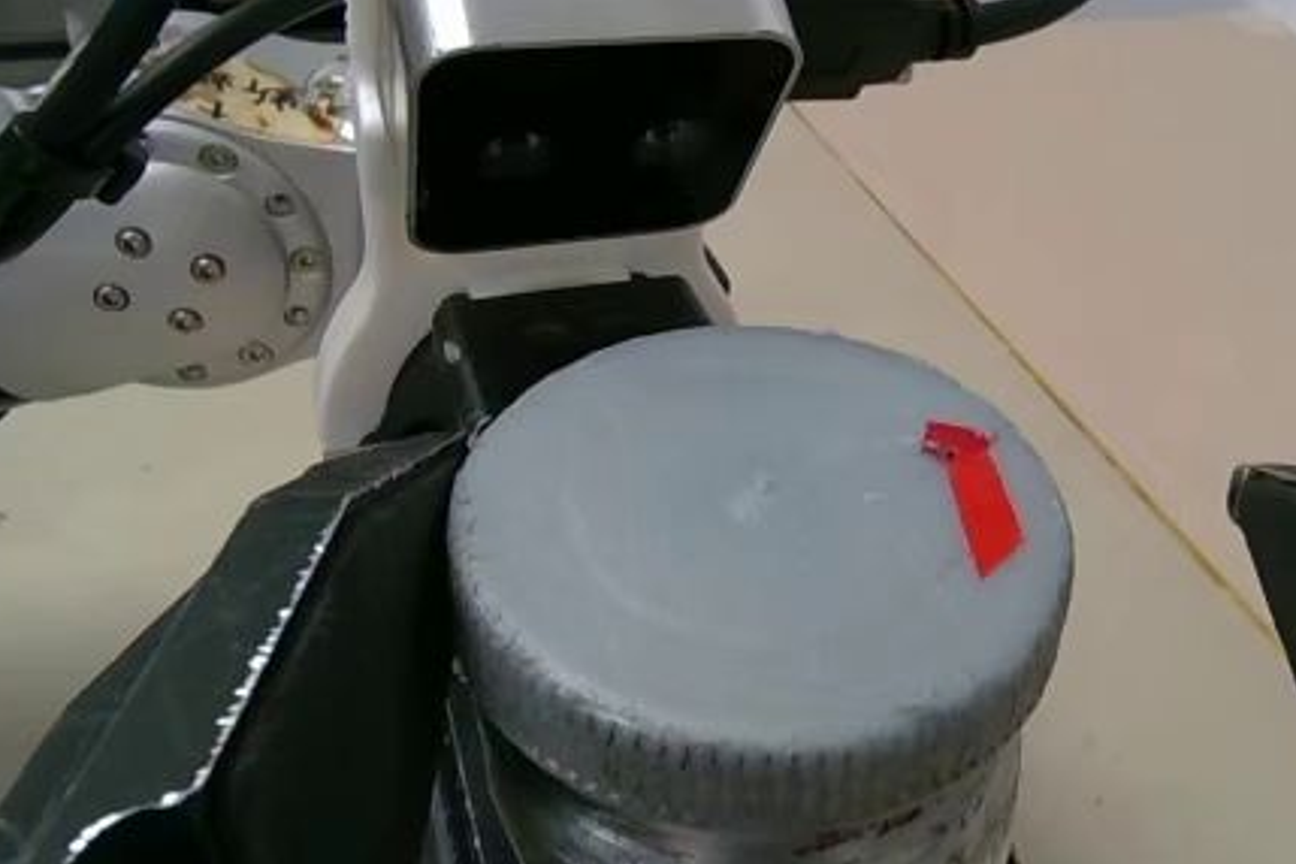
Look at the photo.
The camera sees the lid at a depth of 85 millimeters.
Measured across, the lid comes to 43 millimeters.
